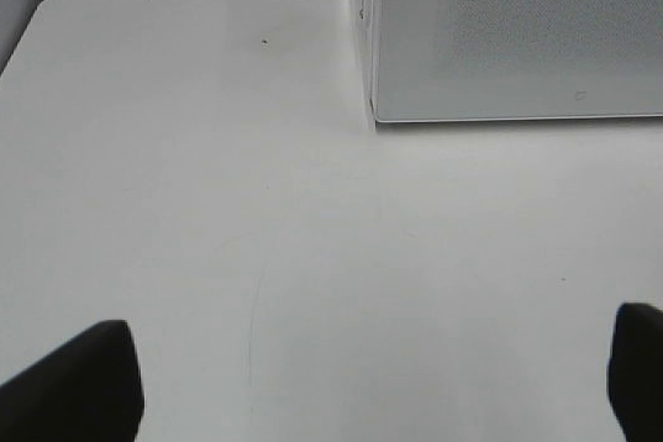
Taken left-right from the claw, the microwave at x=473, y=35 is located 8.1 cm right.
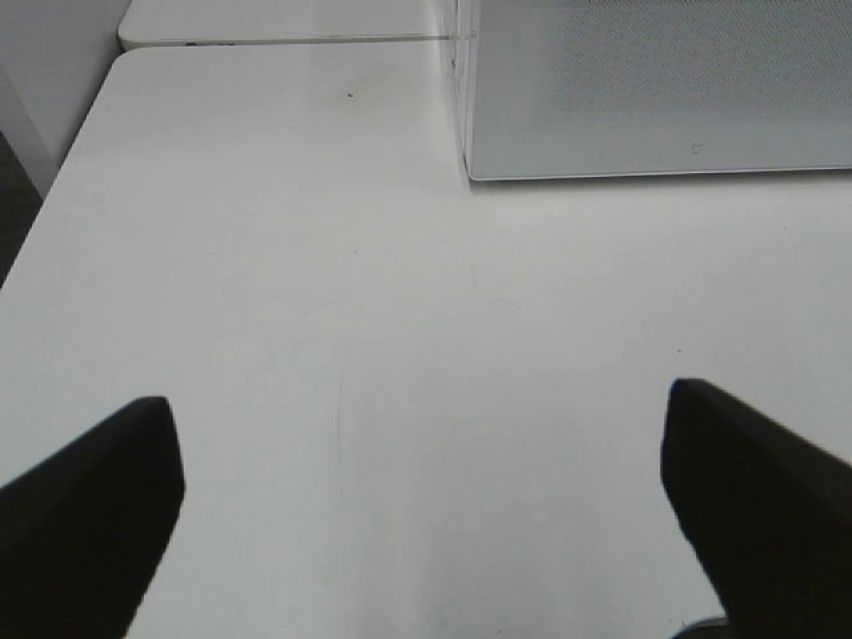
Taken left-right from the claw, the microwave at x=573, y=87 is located 11.2 cm right.
